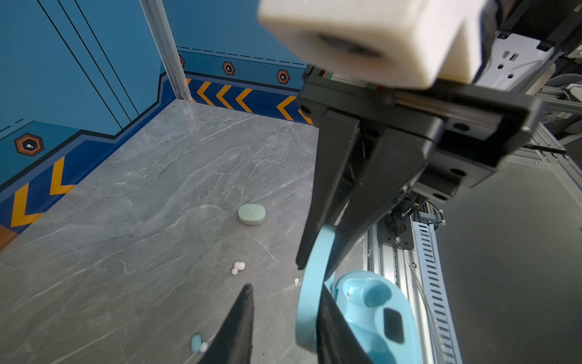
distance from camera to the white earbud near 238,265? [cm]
about 38.6 cm
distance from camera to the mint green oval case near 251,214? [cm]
about 44.2 cm
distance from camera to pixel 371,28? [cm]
about 3.8 cm
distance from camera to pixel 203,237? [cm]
about 43.4 cm
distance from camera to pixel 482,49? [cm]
about 9.6 cm
